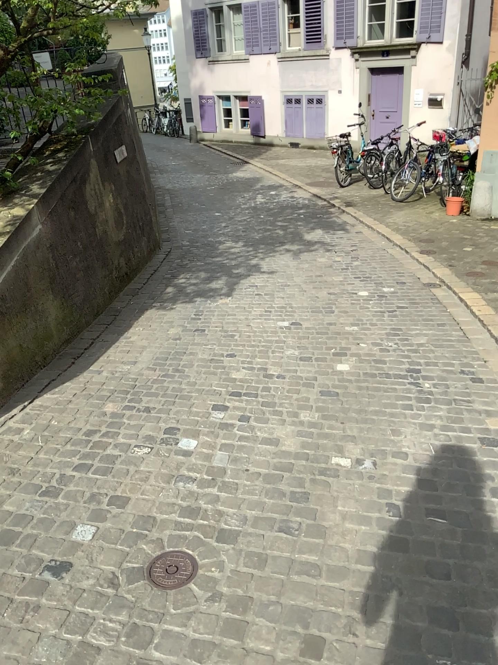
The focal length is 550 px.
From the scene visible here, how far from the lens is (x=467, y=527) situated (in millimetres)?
2189

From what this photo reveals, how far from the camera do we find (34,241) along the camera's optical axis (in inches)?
143

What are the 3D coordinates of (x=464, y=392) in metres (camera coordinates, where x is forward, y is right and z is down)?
(3.32, 1.30, 0.40)

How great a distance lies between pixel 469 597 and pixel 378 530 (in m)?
0.41

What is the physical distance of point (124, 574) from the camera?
6.46ft

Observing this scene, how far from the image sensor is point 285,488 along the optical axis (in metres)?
2.44

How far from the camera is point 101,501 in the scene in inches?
92.5

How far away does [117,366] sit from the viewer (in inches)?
145

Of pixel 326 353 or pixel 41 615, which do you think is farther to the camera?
pixel 326 353

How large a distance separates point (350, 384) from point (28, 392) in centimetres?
194

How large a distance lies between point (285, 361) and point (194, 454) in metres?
1.24

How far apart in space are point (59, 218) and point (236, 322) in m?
1.57

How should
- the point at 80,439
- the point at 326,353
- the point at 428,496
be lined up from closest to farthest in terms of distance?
the point at 428,496, the point at 80,439, the point at 326,353

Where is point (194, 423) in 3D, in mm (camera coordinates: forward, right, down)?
(2959, -287, 527)

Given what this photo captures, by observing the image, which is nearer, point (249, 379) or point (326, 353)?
point (249, 379)

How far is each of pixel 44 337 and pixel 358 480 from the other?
2276 millimetres

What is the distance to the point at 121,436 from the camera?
9.29ft

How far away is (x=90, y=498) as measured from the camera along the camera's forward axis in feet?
7.76

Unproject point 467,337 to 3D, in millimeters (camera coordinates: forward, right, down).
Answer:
(4164, 1656, 94)

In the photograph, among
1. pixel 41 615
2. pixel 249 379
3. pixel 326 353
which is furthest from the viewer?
pixel 326 353

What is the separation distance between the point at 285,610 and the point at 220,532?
0.44 meters

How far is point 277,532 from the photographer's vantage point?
217 cm
